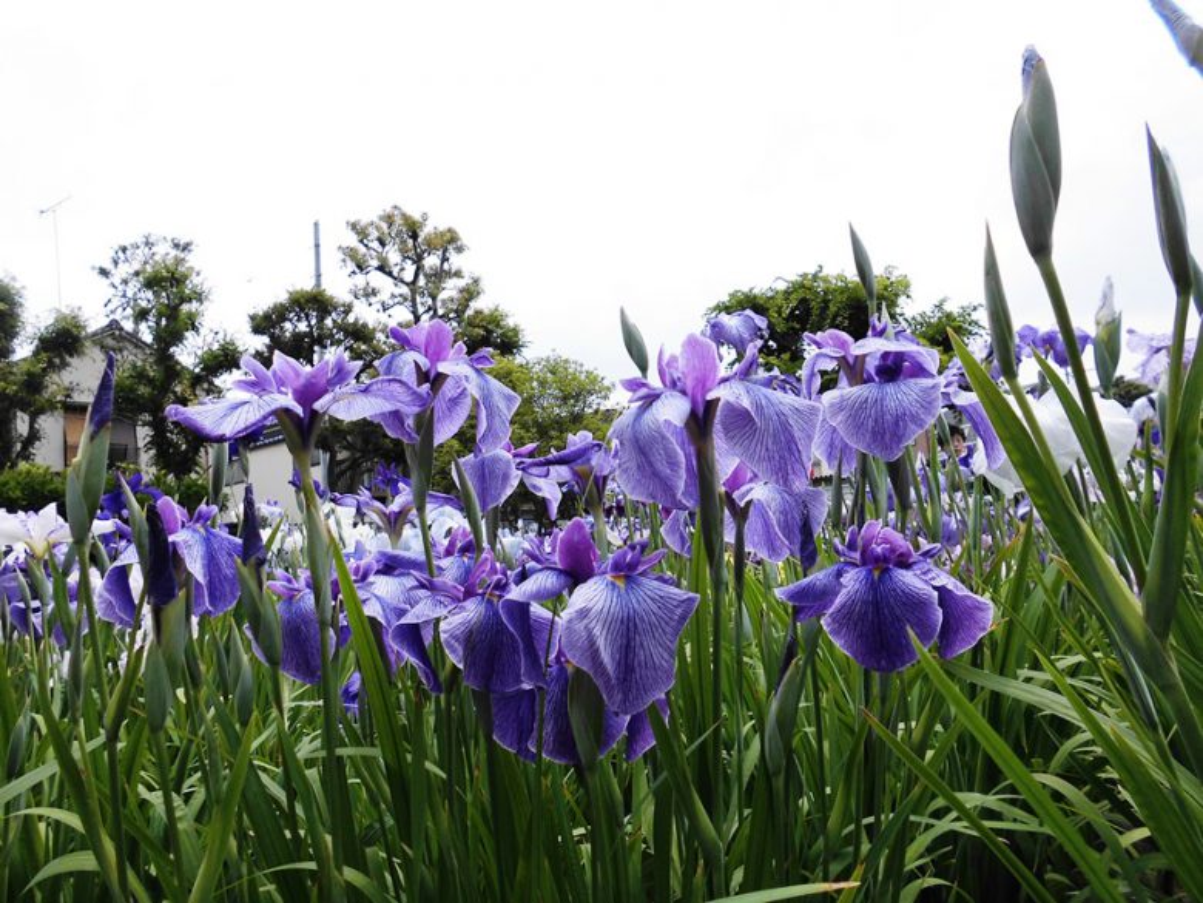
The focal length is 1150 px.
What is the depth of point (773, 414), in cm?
68.9
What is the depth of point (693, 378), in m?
0.69
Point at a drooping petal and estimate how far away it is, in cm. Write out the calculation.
Location: (626, 636)
Opposite edges: (625, 576), (630, 713)
Apparent size = sqrt((630 - 625)^2 + (713 - 576)^2) = 137 px
True size ≈ 7.5 cm
Distance from the camera = focal length * true size / apparent size = 1150 * 7.5 / 137 = 63.0 cm
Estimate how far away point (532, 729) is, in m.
0.70
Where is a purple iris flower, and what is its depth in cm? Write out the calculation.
Location: (296, 399)
Opposite edges: (167, 414), (426, 389)
Apparent size = sqrt((426 - 167)^2 + (414 - 389)^2) = 260 px
True size ≈ 16.8 cm
Distance from the camera = focal length * true size / apparent size = 1150 * 16.8 / 260 = 74.3 cm
